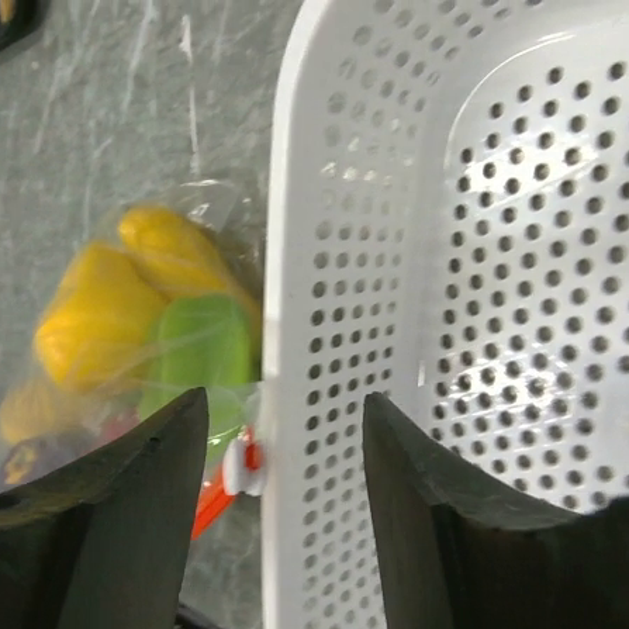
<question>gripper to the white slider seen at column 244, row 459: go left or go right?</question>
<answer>left</answer>
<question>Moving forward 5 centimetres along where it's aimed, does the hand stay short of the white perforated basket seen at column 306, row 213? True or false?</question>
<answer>true</answer>
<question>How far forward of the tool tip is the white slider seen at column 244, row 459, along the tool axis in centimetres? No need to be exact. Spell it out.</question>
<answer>two centimetres</answer>
